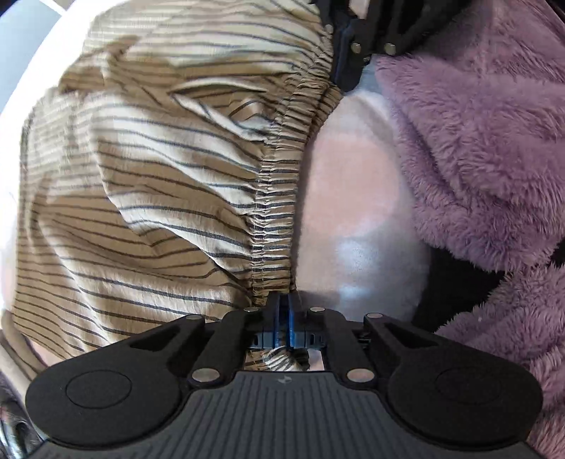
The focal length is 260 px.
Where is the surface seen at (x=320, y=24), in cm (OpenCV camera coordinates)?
(2.7, -16.2, 15.2)

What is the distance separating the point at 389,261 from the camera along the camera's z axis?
0.456 feet

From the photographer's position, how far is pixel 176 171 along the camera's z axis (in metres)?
0.160

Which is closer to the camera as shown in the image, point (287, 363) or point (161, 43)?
point (287, 363)

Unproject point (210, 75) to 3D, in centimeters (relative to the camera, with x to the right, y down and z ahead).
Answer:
(-5.6, -12.2, 16.8)

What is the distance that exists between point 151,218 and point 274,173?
82mm

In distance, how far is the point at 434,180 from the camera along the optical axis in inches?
4.74

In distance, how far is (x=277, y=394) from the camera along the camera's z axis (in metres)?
0.054

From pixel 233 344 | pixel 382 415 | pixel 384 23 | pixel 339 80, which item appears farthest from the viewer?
pixel 339 80

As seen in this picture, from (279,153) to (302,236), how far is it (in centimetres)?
5.1

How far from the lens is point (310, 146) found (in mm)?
154

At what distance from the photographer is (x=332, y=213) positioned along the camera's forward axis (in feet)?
0.486

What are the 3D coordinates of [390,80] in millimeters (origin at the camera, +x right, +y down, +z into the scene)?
(61, -90, 124)

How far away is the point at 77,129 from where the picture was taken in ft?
0.680

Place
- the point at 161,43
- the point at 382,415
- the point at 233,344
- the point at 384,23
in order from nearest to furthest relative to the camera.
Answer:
the point at 382,415 < the point at 233,344 < the point at 384,23 < the point at 161,43

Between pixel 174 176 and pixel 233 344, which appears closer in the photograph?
pixel 233 344

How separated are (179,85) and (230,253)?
0.458ft

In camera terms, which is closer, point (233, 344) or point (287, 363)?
point (233, 344)

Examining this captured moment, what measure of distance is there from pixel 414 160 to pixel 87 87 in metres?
0.359

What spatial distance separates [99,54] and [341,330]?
16.29 inches

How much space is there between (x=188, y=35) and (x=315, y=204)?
206 millimetres

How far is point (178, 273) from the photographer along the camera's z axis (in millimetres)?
156

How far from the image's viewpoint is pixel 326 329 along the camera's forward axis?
89 mm
